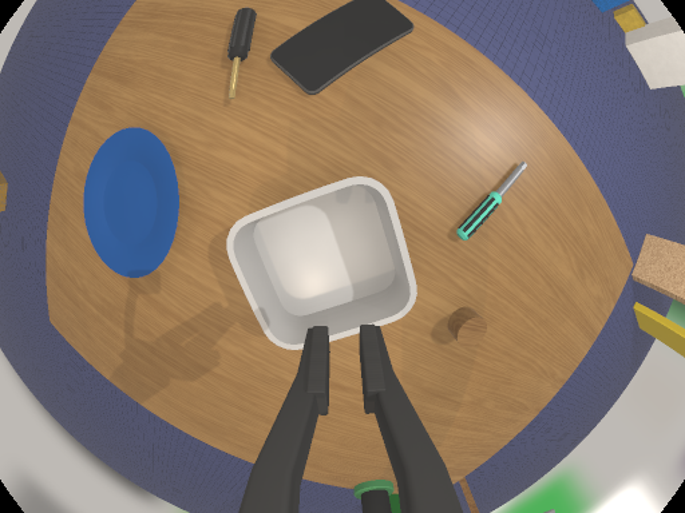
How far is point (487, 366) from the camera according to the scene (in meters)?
0.317

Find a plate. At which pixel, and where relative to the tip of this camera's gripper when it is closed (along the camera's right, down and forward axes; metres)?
(131, 202), offset (-0.261, -0.108, 0.113)

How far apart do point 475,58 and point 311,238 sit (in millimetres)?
295

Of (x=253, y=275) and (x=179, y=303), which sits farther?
(x=179, y=303)

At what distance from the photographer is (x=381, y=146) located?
0.780 ft

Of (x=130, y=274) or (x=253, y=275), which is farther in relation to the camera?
(x=130, y=274)

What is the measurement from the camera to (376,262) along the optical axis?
26.5cm

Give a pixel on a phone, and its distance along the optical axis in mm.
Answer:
(339,43), 199 mm

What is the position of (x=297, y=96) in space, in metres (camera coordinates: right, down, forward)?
(-0.046, -0.163, 0.221)

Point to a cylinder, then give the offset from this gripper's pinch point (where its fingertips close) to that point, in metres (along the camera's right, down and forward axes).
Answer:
(467, 326), offset (0.143, 0.040, 0.141)

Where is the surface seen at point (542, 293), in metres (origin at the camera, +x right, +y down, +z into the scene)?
(0.294, 0.054, 0.291)

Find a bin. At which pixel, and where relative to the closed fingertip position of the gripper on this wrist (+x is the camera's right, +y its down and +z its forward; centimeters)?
(324, 262), offset (-2.0, -3.4, 14.2)

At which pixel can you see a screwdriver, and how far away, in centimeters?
[487, 206], 24.0 centimeters

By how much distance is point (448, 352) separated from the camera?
0.998ft

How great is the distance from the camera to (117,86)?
19.2 cm

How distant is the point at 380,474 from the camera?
387 millimetres

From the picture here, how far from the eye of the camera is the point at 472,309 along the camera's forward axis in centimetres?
28.7

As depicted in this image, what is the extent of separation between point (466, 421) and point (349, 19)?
0.614 meters

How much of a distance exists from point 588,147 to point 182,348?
1.777 meters

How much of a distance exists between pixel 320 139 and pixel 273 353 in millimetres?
253

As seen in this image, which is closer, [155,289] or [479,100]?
[479,100]

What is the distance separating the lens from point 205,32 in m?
0.189
